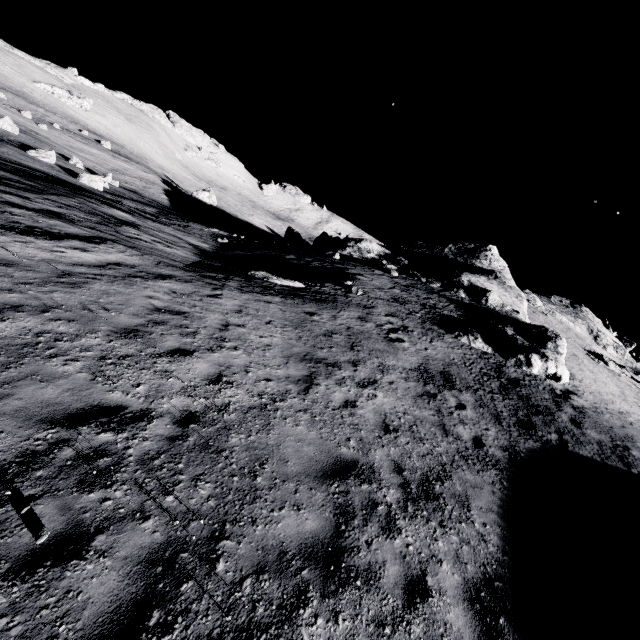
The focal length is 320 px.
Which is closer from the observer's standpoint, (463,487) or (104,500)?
(104,500)

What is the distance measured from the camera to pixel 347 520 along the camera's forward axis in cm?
474

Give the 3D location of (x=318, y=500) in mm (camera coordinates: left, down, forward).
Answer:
(23, 2741, 4859)

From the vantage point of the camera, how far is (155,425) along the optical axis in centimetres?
505

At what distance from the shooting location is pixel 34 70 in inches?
3007

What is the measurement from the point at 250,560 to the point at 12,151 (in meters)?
31.4

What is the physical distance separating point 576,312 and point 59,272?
2516 inches

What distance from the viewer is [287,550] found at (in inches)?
156

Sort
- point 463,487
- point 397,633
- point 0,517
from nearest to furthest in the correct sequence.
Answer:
point 0,517, point 397,633, point 463,487

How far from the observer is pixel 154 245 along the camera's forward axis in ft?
46.5

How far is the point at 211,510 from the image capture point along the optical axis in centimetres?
410

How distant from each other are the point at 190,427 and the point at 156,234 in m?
14.3

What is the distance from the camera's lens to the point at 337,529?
4.53 metres

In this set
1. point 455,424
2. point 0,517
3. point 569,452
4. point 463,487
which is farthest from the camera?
point 569,452

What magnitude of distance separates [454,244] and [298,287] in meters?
40.8

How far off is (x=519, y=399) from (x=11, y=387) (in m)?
16.1

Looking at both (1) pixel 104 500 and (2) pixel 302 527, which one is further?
(2) pixel 302 527

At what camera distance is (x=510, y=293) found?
34156mm

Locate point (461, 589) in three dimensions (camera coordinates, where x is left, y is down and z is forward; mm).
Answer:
(-1978, 3767, 4473)

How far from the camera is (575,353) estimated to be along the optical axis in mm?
28250

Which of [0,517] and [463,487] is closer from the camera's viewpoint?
[0,517]

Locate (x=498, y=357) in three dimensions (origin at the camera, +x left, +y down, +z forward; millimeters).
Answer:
(-10110, 2124, 18125)

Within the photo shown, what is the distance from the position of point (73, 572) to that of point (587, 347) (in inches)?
1862
